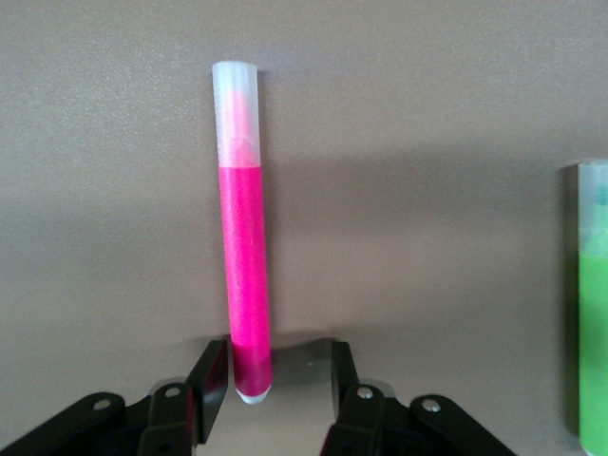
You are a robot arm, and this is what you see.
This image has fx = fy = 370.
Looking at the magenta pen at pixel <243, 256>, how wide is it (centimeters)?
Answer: 1.6 cm.
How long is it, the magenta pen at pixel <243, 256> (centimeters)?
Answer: 13.1 cm.
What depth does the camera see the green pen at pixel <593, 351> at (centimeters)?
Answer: 14.8 cm.
